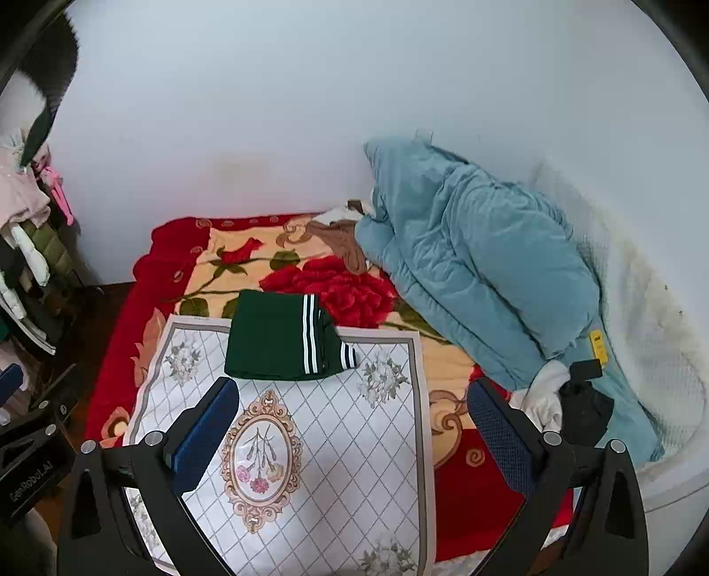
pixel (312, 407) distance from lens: 61 centimetres
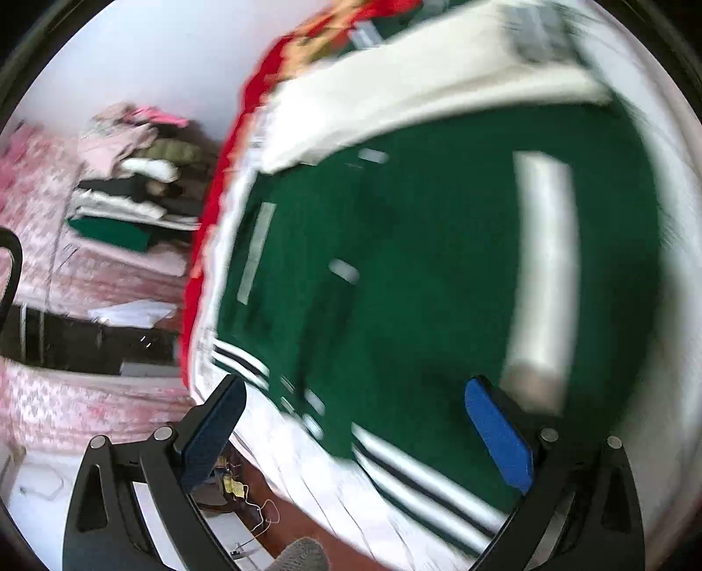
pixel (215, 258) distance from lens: 55 centimetres
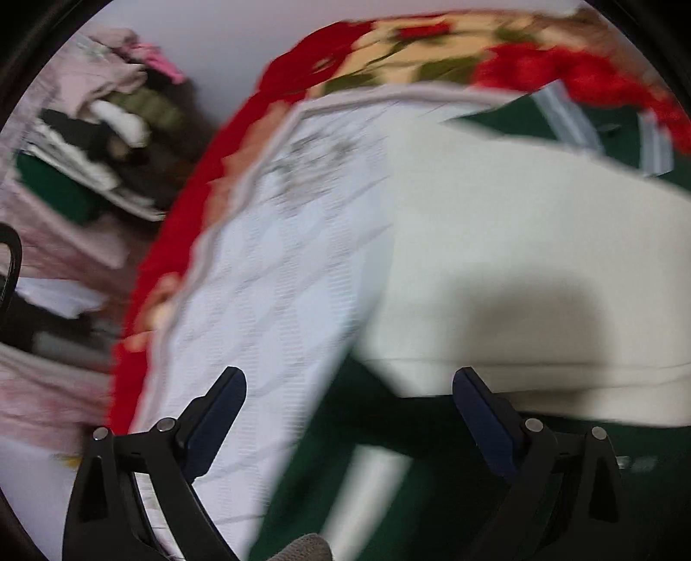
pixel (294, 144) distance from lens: 33 centimetres
